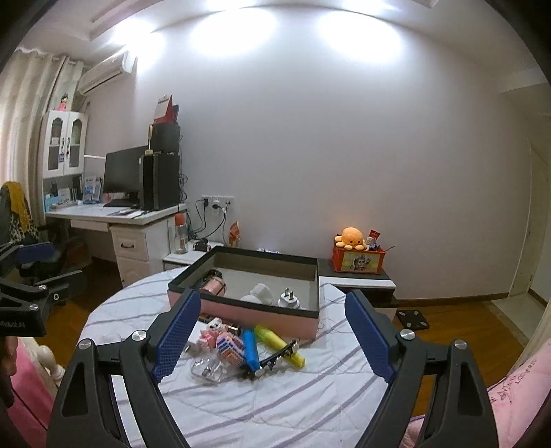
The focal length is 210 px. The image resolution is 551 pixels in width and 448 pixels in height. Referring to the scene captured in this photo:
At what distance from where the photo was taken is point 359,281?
1.18 m

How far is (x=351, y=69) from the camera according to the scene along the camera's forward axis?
1.10 metres

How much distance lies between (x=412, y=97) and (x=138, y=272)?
7.487ft

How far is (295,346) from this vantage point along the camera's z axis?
272 mm

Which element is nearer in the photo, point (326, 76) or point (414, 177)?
point (326, 76)

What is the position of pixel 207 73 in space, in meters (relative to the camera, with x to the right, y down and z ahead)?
(-0.486, -1.247, 1.219)

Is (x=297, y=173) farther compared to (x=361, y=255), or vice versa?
(x=297, y=173)

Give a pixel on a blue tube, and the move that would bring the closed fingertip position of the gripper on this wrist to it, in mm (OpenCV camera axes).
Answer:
(250,348), offset (-30, 120, 138)

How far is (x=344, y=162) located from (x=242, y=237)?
0.89 m

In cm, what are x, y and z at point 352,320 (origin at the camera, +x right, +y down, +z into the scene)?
(4.2, 4.3, 9.8)

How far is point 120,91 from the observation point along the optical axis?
1.30 m

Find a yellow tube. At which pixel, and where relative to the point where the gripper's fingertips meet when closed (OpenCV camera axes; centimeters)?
[280, 345], offset (1.2, 12.9, 16.2)

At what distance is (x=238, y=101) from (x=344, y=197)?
1.01m

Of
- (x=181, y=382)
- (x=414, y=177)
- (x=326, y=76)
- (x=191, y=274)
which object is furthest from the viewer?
(x=414, y=177)

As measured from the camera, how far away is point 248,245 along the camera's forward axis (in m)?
1.55

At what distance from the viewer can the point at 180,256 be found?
50.65 inches

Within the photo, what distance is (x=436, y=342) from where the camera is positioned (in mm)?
1051

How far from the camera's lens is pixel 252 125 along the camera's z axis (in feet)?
4.31

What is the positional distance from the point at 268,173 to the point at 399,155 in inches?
38.09
